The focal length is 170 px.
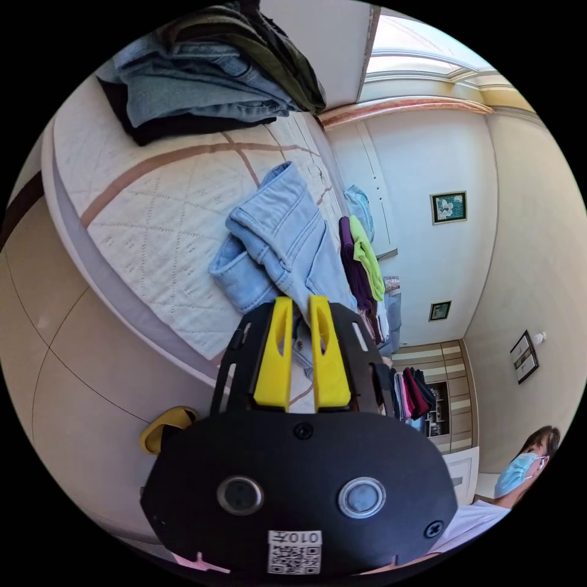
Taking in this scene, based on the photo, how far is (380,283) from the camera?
0.868 metres

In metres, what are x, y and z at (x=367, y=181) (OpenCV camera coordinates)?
(1.073, -1.777, 2.060)

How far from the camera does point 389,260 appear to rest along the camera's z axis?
9.557ft

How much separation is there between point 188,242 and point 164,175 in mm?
77

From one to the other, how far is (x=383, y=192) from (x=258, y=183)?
277.3 cm

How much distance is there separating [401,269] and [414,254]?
0.411 metres

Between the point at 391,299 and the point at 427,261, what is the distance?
1.068m

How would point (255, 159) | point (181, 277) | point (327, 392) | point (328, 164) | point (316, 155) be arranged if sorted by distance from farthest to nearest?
1. point (328, 164)
2. point (316, 155)
3. point (255, 159)
4. point (181, 277)
5. point (327, 392)

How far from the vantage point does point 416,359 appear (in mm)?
4196

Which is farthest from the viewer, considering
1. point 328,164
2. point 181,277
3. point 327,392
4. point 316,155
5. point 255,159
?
point 328,164

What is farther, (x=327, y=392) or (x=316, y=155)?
(x=316, y=155)

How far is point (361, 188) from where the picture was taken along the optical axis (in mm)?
2153

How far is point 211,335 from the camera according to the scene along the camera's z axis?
186 mm

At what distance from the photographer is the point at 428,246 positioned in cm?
244.7

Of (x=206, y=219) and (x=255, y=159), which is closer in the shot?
(x=206, y=219)

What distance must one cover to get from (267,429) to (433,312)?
478.9 cm

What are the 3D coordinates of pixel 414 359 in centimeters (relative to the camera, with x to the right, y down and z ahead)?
(360.3, 179.4, 422.9)

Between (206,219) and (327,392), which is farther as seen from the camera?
(206,219)

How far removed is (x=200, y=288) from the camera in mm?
163

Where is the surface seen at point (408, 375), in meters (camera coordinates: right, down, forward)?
(0.857, 0.575, 1.050)

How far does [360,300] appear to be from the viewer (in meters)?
0.922

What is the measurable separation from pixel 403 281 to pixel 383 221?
138.7 cm

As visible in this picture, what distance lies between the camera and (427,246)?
246.5cm
